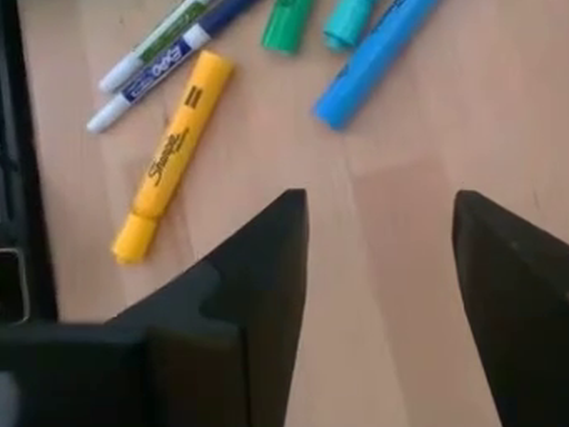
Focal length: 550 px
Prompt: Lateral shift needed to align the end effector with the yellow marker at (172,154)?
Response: left by 9.6 centimetres

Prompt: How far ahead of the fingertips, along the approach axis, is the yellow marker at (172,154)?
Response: 17.0 centimetres

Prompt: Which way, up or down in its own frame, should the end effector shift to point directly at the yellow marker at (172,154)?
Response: down

